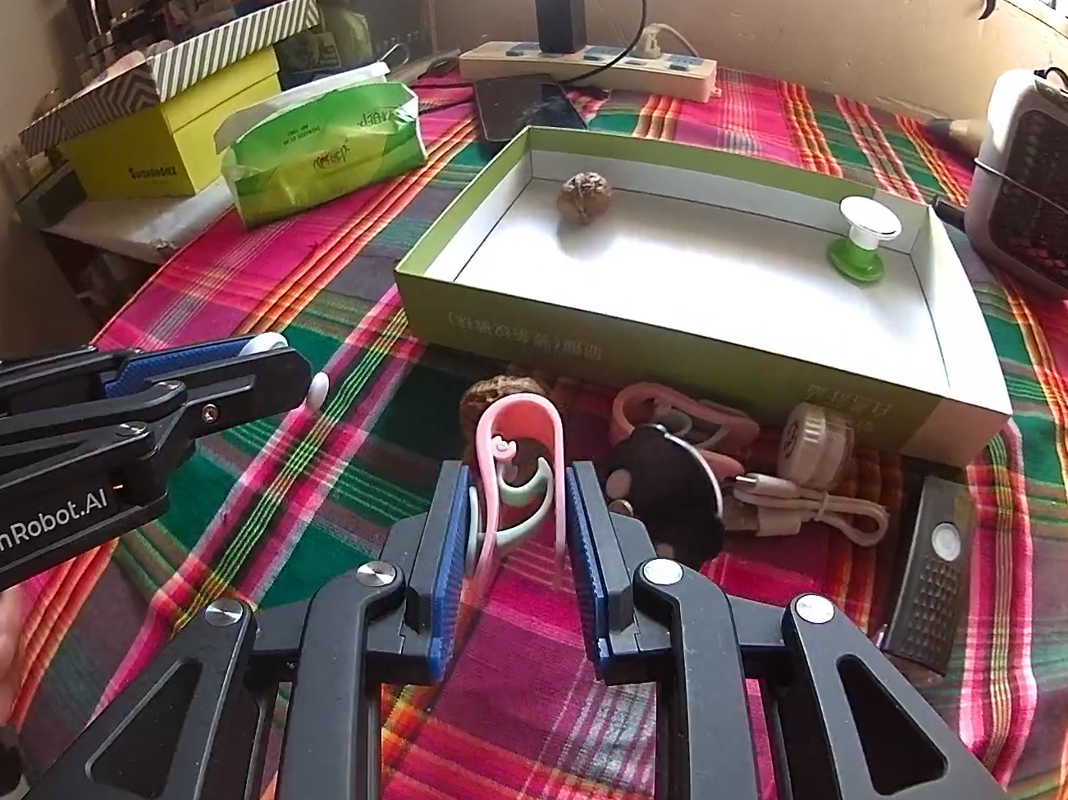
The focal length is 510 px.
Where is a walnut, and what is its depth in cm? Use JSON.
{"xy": [586, 197], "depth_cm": 23.6}
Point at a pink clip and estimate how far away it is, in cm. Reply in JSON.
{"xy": [522, 415], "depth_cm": 12.2}
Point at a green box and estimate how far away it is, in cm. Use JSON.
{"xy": [704, 286], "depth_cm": 21.5}
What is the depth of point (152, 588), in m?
0.135
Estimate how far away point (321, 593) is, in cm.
7.0
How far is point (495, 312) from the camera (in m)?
0.176
